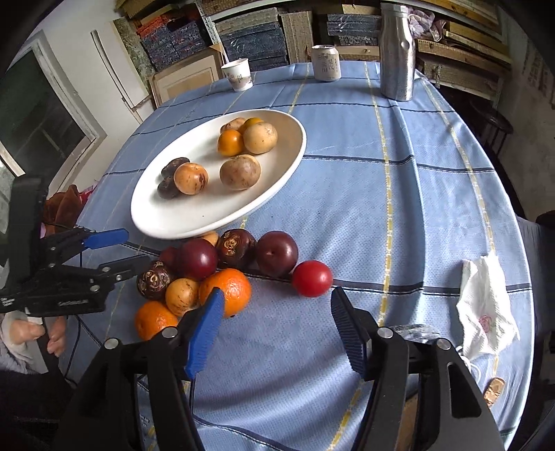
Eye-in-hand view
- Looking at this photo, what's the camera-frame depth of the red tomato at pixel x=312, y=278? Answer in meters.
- Seen from the camera, the red tomato at pixel x=312, y=278 lies at a depth of 0.16 meters.
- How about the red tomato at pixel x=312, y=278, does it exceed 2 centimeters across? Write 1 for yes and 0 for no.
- 1
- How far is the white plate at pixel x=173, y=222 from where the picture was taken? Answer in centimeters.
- The white plate at pixel x=173, y=222 appears at a camera distance of 24 centimeters.
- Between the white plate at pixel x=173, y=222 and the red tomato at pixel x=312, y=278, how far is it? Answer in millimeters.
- The segment joining the red tomato at pixel x=312, y=278 and the white plate at pixel x=173, y=222 has a length of 177 millimeters.
